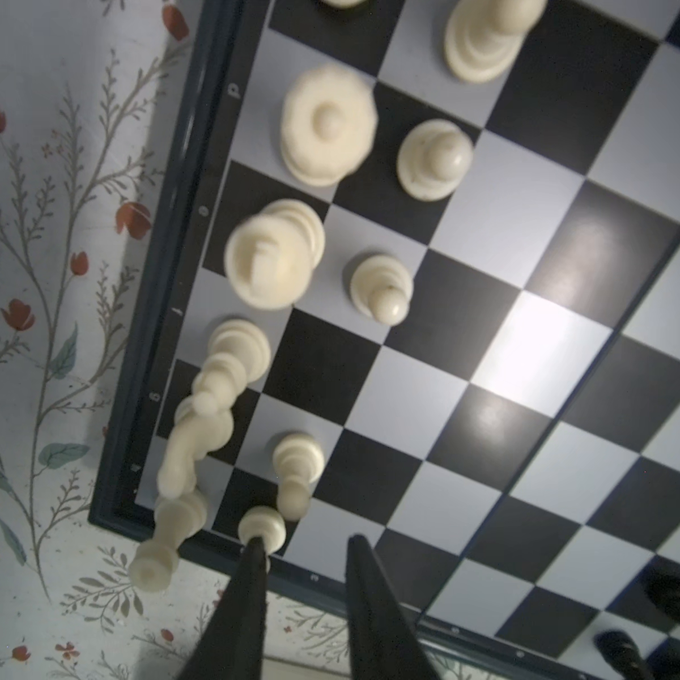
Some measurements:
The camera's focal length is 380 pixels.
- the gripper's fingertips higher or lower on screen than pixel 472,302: lower
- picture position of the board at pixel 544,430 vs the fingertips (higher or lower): higher
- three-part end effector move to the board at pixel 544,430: right by 7.2cm, up by 1.4cm, forward by 2.8cm
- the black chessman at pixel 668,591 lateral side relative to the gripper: right
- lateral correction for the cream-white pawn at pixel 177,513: left by 3.9cm
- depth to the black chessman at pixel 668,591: 12.7cm
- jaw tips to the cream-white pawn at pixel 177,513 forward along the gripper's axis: 2.4cm
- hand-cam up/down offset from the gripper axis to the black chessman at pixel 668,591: down by 3.9cm
